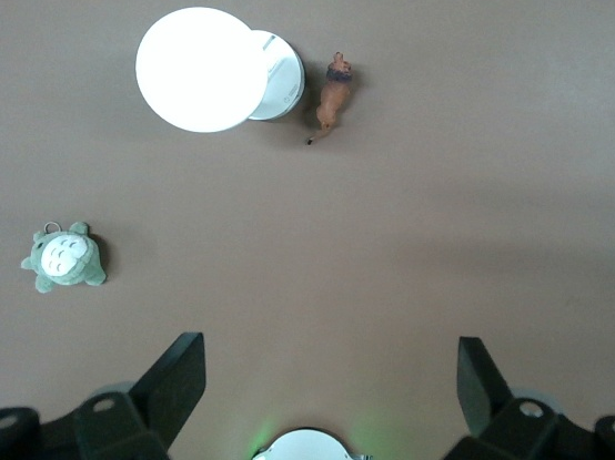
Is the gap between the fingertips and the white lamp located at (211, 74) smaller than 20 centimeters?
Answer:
no
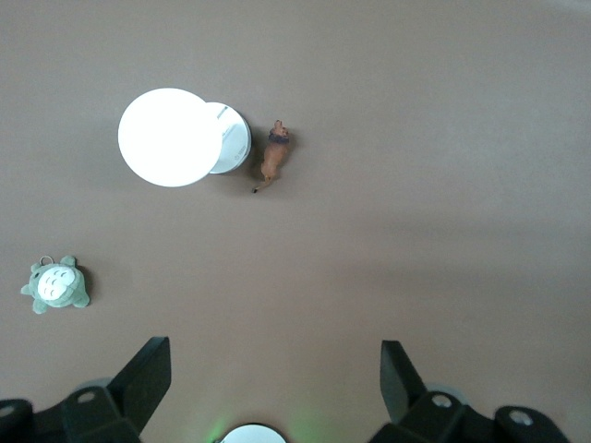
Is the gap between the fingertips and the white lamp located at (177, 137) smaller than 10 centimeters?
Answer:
no
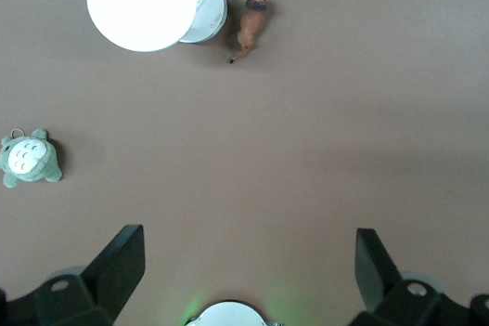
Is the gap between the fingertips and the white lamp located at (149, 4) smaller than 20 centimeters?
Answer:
no
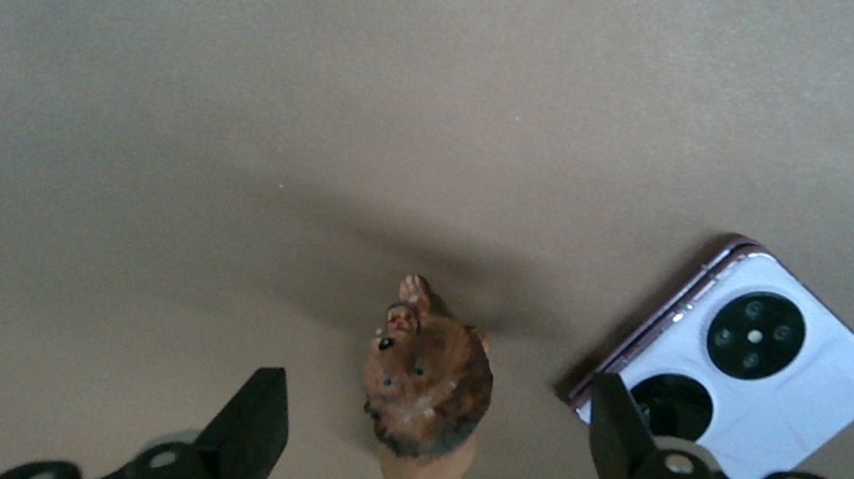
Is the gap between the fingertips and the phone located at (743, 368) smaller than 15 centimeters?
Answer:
yes
